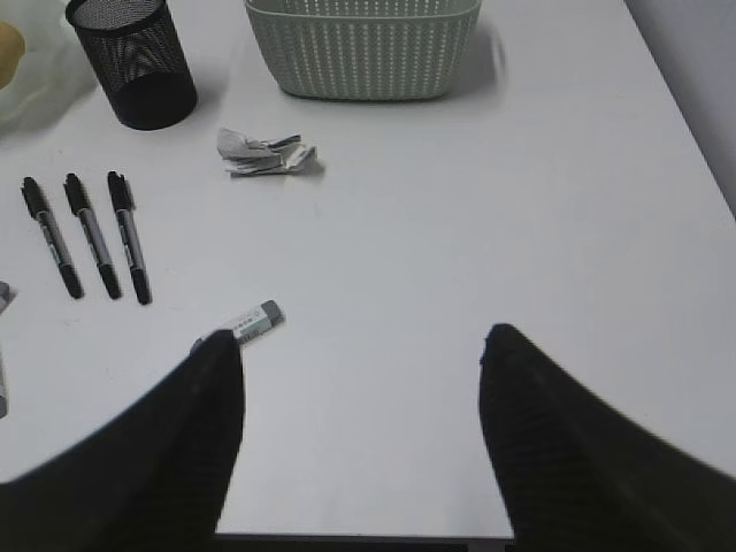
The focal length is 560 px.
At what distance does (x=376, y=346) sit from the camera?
14.61 inches

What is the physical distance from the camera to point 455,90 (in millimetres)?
529

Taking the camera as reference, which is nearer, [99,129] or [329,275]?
[329,275]

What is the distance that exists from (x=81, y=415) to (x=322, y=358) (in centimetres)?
15.1

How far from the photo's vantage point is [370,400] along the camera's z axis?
1.147ft

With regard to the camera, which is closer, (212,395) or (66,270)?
(212,395)

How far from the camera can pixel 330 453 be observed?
33.1 centimetres

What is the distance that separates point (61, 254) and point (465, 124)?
13.42 inches

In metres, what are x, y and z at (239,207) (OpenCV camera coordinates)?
(-0.103, -0.038, 0.448)

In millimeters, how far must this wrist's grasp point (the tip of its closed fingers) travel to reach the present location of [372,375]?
244

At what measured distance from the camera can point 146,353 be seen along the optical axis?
1.227 feet

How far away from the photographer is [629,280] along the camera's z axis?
1.300 feet

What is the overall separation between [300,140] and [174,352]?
21.4cm

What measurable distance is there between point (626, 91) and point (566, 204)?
0.514ft

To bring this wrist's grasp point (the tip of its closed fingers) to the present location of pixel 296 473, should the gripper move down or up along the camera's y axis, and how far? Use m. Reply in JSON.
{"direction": "down", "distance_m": 0.100}

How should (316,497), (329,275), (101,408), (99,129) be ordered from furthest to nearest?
1. (99,129)
2. (329,275)
3. (101,408)
4. (316,497)

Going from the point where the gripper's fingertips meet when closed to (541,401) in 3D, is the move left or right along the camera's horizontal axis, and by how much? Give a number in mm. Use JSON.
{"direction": "right", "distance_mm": 28}

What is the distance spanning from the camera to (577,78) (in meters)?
0.53

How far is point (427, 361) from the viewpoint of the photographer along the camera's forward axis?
1.194 feet

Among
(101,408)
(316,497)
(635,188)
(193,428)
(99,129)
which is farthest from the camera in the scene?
(99,129)

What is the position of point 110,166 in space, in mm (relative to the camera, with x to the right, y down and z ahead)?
(-218, -75, 479)

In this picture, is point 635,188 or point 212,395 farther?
point 635,188

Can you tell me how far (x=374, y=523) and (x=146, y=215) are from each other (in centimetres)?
28.5

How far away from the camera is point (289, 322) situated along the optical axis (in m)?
0.38

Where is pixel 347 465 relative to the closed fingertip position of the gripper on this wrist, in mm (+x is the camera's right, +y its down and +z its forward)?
(-12, 96, 206)

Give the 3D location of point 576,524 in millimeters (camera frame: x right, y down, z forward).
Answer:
(27, 36, 75)

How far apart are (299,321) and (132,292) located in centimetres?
12.3
